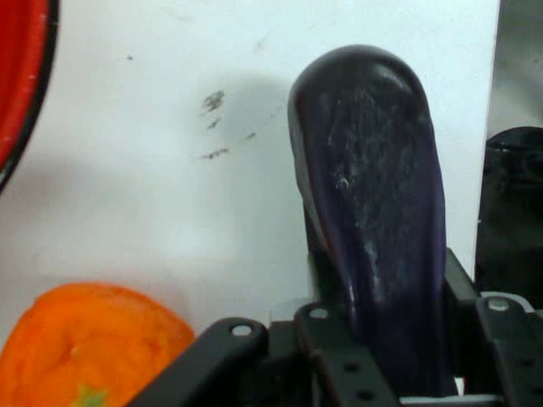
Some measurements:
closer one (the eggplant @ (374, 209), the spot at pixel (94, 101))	eggplant @ (374, 209)
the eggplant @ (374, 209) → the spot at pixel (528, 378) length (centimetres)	6.4
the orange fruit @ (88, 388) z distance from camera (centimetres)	19.0
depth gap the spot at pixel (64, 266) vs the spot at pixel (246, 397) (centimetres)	9.4
